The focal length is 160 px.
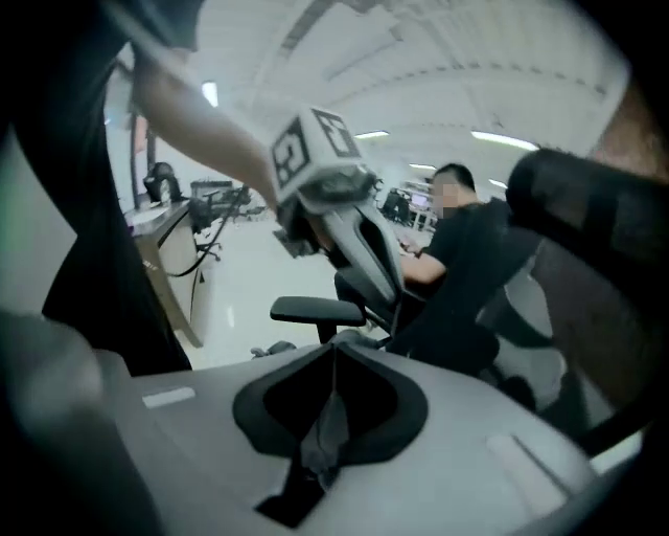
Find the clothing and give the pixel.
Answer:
[328, 417]

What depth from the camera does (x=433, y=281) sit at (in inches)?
20.74

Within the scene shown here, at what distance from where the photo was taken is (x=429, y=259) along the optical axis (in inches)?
21.20

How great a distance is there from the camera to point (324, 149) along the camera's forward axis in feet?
0.30

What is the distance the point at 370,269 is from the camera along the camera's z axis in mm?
117

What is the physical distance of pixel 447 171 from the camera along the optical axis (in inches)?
23.77

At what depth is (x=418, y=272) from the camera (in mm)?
538

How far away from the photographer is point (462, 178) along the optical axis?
572mm
